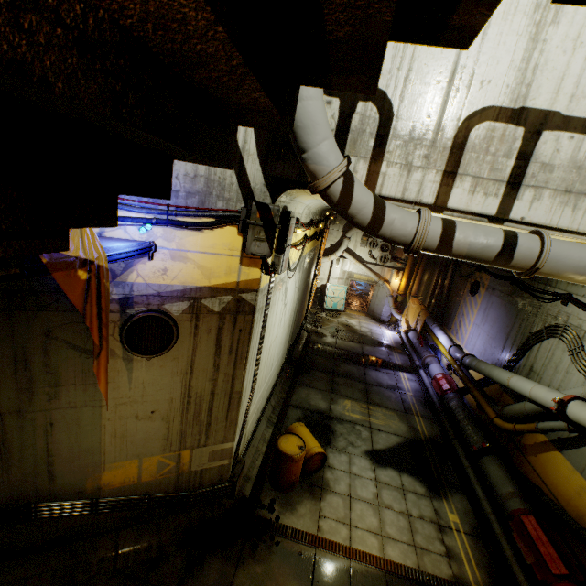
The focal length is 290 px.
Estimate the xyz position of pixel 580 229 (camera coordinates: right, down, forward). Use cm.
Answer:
(393, -87, 401)

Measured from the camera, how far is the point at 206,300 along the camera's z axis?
4.85 meters

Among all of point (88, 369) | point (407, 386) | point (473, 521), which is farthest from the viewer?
point (407, 386)

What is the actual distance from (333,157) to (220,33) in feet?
10.2

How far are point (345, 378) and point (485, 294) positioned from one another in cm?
758

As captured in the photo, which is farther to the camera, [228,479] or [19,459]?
[228,479]

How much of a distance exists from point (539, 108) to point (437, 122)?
1231 millimetres

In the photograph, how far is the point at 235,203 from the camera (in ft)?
14.9

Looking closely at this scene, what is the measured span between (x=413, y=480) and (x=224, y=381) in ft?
22.5

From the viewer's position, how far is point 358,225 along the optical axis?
158 inches

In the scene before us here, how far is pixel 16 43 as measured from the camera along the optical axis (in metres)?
0.59

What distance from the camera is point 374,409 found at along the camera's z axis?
37.7 ft

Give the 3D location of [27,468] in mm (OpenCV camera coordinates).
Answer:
(-4124, 2719, 4543)

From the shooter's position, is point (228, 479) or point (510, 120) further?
point (228, 479)

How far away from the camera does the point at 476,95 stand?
387 centimetres

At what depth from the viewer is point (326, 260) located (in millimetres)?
21984

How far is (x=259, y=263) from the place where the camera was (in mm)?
5020

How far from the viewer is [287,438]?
7629mm

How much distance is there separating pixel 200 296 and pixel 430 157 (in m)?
4.03

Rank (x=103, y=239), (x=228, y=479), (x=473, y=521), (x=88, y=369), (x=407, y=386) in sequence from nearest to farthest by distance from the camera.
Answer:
(x=103, y=239)
(x=88, y=369)
(x=228, y=479)
(x=473, y=521)
(x=407, y=386)

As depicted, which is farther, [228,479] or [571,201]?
[228,479]

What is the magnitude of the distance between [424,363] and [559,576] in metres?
10.0

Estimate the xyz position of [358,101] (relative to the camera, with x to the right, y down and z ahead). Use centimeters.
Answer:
(92, -270, 413)
